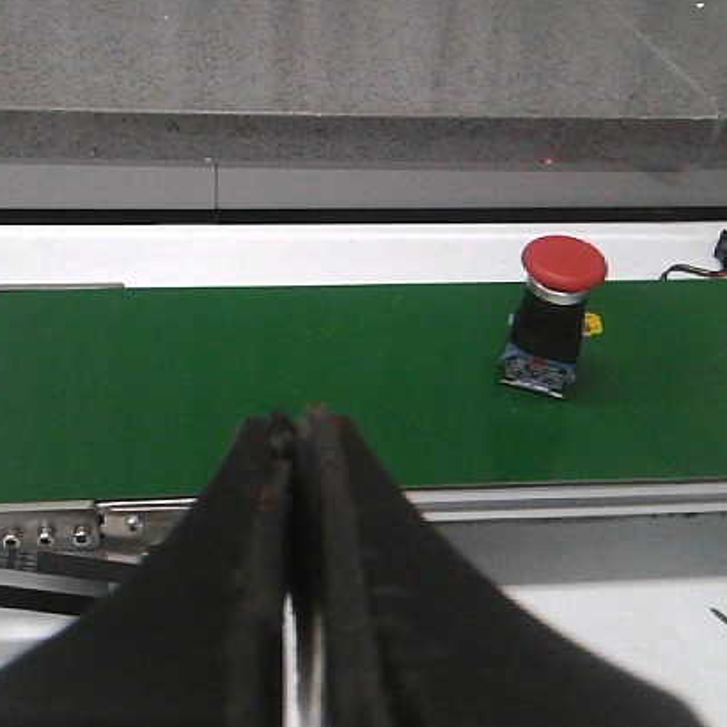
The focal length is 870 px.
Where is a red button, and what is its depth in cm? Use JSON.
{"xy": [566, 265], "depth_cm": 42.1}
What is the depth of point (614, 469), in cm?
39.8
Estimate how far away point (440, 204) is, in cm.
69.2
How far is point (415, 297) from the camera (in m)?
0.498
